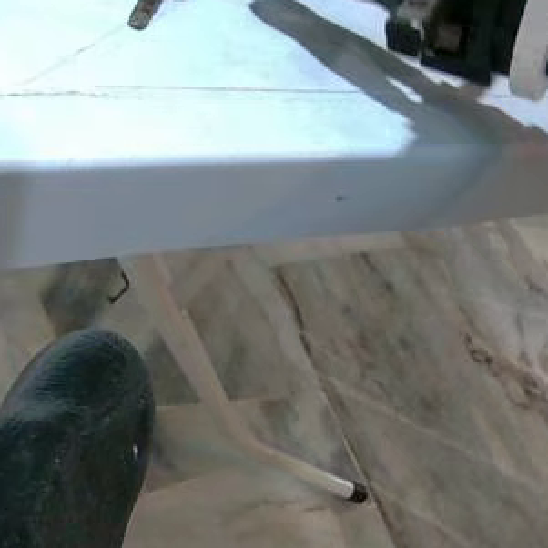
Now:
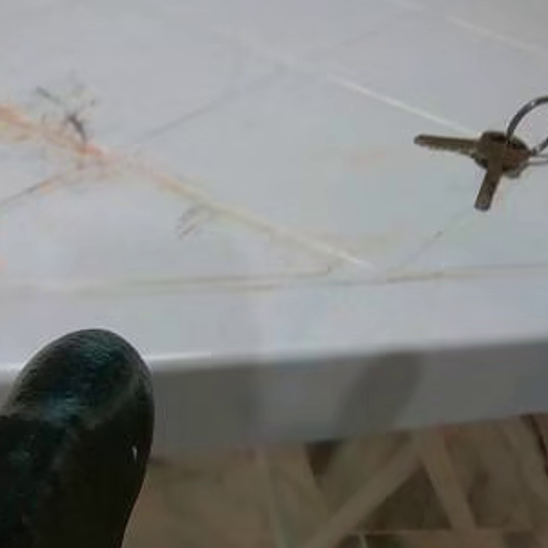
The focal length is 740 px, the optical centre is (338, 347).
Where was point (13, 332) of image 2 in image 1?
out of view
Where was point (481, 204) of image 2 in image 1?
[136, 23]
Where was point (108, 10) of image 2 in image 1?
out of view
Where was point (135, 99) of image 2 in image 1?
out of view
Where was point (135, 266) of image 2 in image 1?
out of view
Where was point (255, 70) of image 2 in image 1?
out of view
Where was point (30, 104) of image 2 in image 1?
out of view
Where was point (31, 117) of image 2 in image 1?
out of view
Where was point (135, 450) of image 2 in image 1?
on the gripper
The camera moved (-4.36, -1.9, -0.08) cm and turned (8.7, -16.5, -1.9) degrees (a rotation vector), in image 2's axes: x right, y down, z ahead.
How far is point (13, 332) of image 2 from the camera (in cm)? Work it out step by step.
In image 1: out of view, so can't triangulate
Estimated depth ≈ 20.2 cm
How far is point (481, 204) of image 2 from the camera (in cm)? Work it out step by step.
In image 1: (136, 23)
Lens distortion: small
Without the rotation = (136, 23) rotated by (-8.7, 16.5, 1.9) degrees = (367, 156)
Disparity in x = 367 - 481 = -114 px
Pixels from centre = 367 - 338 = 29 px
Depth = (focal length · move right - pixels from centre · move ahead) / disparity = (740 · (-4.36) - 29 · (-0.08)) / (-114) = (-3226.4 - (-2.32)) / (-114) = -3224.08 / (-114) = 28.3 cm
